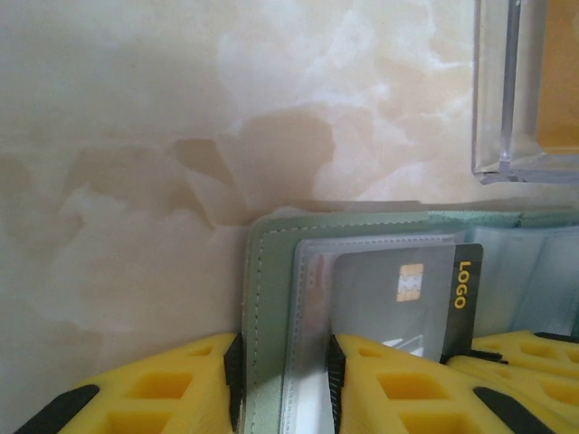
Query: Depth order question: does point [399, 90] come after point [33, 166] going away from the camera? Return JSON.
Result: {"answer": true}
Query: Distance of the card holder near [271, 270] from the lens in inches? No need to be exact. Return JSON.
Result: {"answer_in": 3}
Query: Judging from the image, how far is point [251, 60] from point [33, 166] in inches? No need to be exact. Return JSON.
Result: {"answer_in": 2}
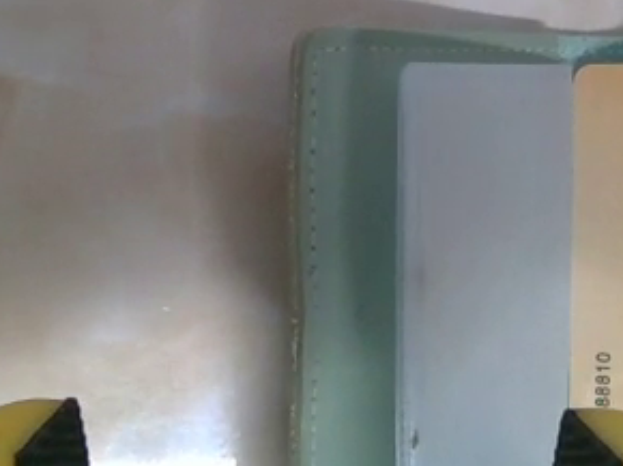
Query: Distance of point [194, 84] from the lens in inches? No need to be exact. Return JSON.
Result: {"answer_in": 5}
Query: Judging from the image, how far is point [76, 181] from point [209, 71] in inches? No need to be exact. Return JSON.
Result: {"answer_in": 1}
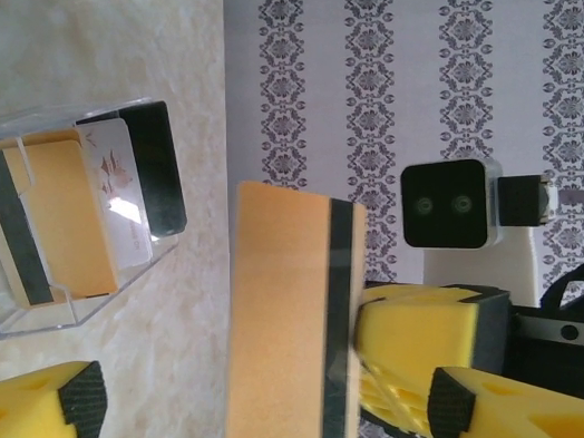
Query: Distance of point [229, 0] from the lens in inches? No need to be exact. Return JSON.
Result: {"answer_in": 27}
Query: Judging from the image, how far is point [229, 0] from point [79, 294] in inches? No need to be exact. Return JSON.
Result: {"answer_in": 24}
